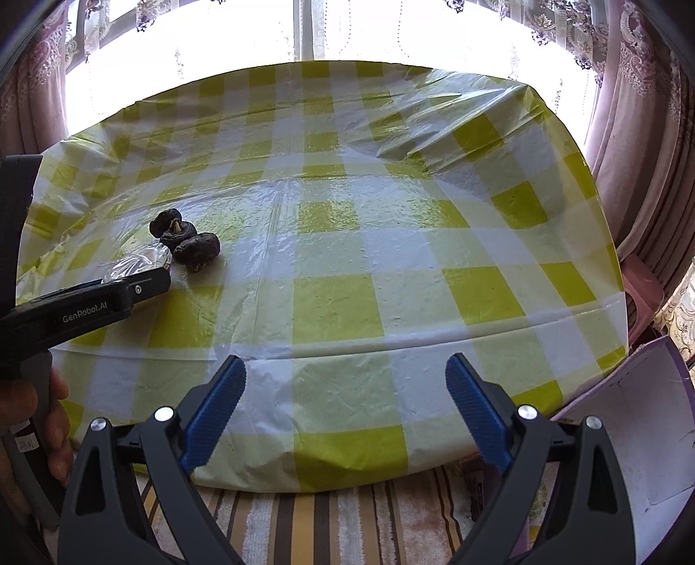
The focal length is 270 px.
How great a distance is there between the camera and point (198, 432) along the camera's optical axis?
6.4 centimetres

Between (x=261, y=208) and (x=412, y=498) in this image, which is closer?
(x=412, y=498)

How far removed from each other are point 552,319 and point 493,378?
0.086 metres

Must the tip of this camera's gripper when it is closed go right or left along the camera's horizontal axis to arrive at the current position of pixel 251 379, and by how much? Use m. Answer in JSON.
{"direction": "left", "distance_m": 0.056}

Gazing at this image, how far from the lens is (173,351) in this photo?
152mm

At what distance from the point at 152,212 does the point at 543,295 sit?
459 mm

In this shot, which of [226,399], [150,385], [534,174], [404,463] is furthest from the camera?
[534,174]

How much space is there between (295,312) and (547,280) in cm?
22.3

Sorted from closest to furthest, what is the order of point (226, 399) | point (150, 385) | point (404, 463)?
point (226, 399) → point (404, 463) → point (150, 385)

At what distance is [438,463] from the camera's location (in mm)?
117

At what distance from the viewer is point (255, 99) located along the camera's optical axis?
1.402ft

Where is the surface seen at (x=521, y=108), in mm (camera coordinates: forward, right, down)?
(235, 229, -234)

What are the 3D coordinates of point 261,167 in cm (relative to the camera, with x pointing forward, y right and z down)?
(34.9, -12.2, -17.2)

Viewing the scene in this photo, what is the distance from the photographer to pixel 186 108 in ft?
1.334

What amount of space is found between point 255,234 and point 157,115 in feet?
1.655

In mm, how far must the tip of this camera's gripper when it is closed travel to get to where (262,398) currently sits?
54

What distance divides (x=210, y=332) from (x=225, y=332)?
12 millimetres

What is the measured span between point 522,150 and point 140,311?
440 millimetres

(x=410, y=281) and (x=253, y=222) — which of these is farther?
(x=253, y=222)

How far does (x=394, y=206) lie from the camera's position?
27.0cm

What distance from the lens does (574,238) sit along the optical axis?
217 mm

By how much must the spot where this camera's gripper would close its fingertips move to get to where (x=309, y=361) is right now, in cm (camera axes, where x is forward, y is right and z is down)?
(2.3, -2.2, 0.8)

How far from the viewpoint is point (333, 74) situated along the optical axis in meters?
0.429

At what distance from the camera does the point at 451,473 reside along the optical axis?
0.136m

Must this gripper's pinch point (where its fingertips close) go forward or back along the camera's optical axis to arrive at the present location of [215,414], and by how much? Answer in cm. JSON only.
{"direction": "back", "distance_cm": 5.1}

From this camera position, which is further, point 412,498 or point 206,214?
point 206,214

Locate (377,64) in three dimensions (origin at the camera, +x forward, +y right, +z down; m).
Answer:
(0.429, 0.068, -0.479)
